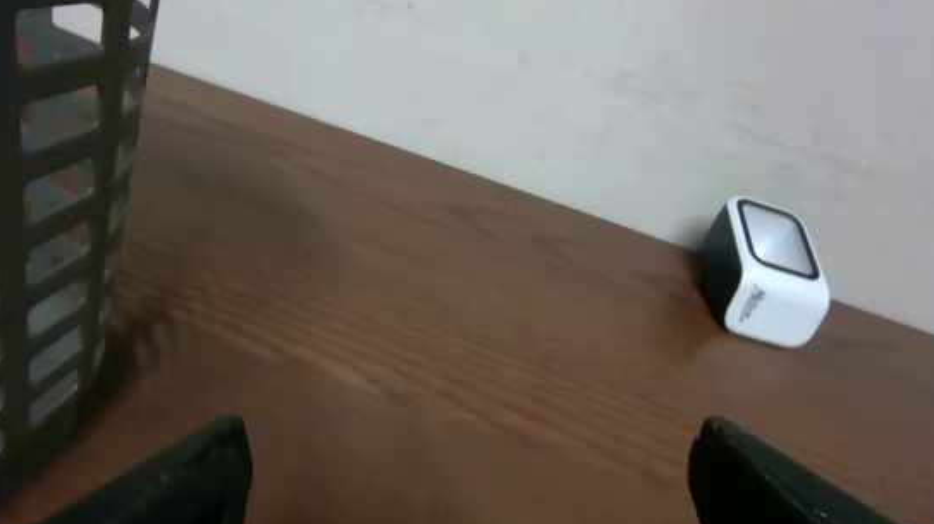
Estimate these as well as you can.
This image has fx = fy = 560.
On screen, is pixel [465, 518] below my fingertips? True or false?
true
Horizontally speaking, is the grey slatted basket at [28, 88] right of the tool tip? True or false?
false
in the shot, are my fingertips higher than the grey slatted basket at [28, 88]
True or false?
false
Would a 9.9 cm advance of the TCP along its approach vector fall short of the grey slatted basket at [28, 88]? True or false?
false
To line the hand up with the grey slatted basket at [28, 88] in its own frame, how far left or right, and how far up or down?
10.7 cm to the left and 4.8 cm up
